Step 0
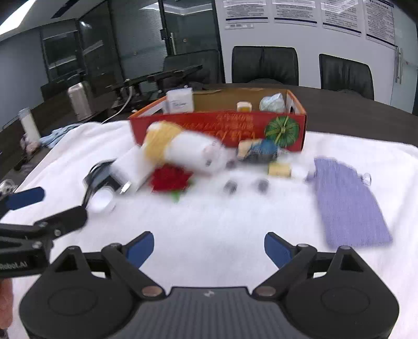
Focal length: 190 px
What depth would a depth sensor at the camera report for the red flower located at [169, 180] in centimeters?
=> Roughly 25.5 cm.
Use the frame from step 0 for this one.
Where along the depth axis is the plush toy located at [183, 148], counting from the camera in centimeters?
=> Estimated at 24.5 cm.
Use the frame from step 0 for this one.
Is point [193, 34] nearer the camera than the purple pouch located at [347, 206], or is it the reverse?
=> The purple pouch located at [347, 206], it seems.
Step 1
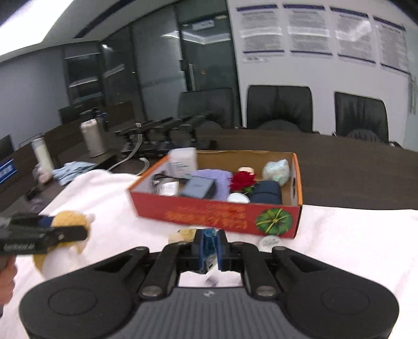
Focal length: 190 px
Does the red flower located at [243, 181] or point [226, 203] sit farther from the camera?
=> The red flower located at [243, 181], by depth.
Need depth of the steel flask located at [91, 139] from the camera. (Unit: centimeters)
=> Estimated at 86.7 cm.
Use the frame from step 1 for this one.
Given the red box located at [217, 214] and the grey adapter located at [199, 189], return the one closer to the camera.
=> Closer: the red box
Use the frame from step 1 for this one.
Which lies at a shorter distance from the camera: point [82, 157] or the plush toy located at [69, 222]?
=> The plush toy located at [69, 222] is in front.
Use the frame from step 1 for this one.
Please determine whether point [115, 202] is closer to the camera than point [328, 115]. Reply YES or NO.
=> YES
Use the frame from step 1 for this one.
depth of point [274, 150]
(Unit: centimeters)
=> That's 64.3 cm.
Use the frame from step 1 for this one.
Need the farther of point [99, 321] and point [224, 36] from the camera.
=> Looks like point [224, 36].
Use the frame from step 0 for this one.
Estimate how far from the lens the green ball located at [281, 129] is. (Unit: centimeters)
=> Somewhere near 28.4 cm.
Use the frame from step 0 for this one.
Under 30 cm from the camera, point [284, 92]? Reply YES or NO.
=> NO
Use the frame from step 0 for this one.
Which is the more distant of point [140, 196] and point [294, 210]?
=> Point [140, 196] is farther.
